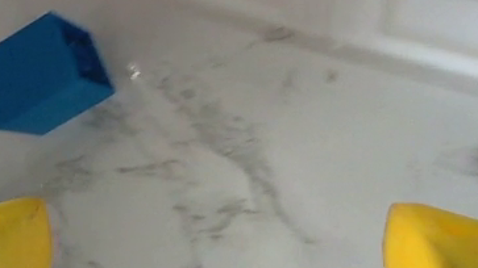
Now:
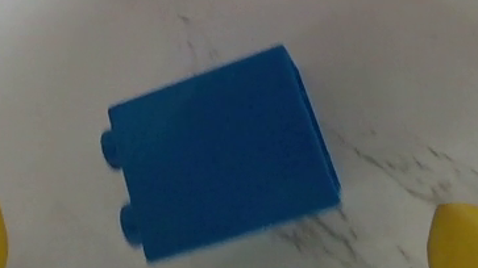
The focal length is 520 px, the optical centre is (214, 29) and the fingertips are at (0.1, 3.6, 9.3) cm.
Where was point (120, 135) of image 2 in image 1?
out of view
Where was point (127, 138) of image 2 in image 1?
out of view
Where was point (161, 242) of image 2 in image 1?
[2, 115]
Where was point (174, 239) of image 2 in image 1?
[9, 113]
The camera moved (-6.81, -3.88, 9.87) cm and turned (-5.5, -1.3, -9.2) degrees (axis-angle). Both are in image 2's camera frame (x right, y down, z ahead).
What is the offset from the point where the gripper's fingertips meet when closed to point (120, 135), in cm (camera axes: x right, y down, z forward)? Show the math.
Match in image 1: out of view, so can't triangulate
Estimated depth ≈ 10.4 cm
Right of the camera = (x - centre x) * depth / focal length = (120 - 214) * 10.4 / 520 = -1.9 cm
Down from the camera = (y - centre y) * depth / focal length = (135 - 29) * 10.4 / 520 = 2.1 cm
Offset = (right, down, depth) - fingertips = (-1.9, 2.1, 10.4) - (0.1, 3.6, 9.3) = (-2.0, -1.5, 1.1) cm
Would the fingertips close on that exact spot? no
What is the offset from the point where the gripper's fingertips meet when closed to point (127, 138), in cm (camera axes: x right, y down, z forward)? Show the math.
Match in image 1: out of view, so can't triangulate
Estimated depth ≈ 10.3 cm
Right of the camera = (x - centre x) * depth / focal length = (127 - 214) * 10.3 / 520 = -1.7 cm
Down from the camera = (y - centre y) * depth / focal length = (138 - 29) * 10.3 / 520 = 2.2 cm
Offset = (right, down, depth) - fingertips = (-1.7, 2.2, 10.3) - (0.1, 3.6, 9.3) = (-1.8, -1.4, 1.0) cm
Would the fingertips close on that exact spot? maybe
